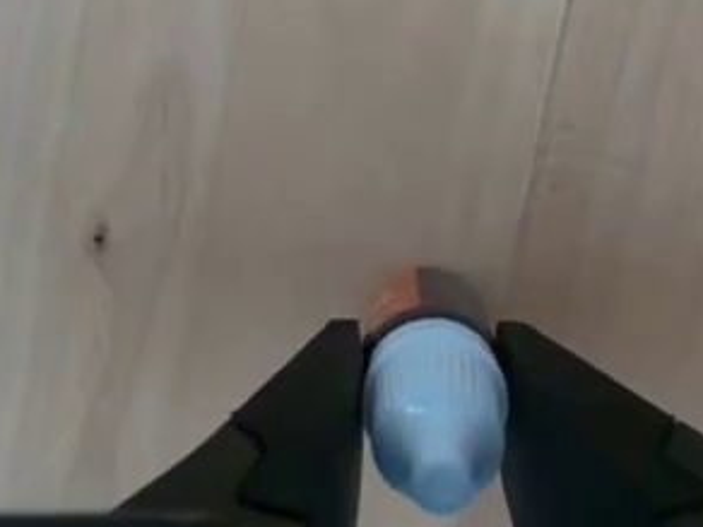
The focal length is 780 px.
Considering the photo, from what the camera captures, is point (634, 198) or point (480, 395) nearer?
point (480, 395)

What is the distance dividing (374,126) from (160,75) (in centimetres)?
3.4

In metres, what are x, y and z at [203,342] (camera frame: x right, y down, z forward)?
(-0.024, 0.013, 0.127)

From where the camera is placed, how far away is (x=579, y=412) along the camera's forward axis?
77 millimetres

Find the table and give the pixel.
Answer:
(75, 85)

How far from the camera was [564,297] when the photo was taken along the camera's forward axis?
12.0cm

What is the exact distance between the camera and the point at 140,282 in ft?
0.415

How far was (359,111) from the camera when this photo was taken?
117 millimetres

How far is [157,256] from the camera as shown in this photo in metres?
0.125

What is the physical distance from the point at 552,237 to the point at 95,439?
0.082 meters

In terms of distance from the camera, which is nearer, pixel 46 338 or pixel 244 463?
pixel 244 463

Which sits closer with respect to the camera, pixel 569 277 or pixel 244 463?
pixel 244 463

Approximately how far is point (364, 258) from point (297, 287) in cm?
1.2

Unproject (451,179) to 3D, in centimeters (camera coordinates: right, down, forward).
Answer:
(1.5, -1.3, 11.8)

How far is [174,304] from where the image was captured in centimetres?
12.6

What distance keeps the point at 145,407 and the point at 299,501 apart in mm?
76

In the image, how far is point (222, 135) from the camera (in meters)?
0.120

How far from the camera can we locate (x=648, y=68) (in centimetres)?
11.1
